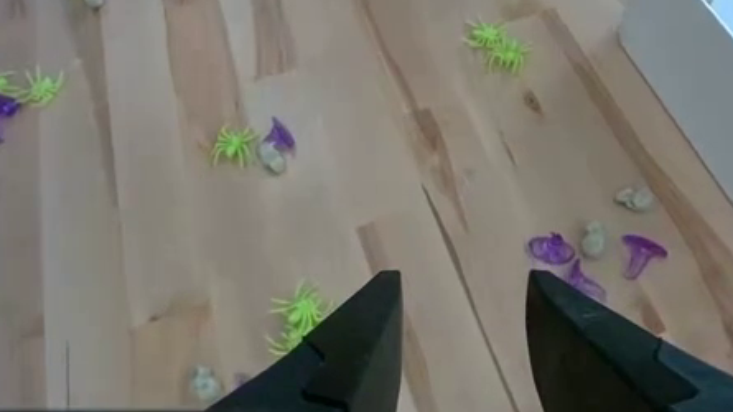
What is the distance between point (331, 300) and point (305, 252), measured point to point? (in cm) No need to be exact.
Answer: 3
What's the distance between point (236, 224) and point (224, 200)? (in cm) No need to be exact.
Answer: 2
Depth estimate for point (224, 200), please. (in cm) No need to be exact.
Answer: 33
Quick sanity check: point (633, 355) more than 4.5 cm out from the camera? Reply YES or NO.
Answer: YES.
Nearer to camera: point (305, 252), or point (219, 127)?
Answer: point (305, 252)
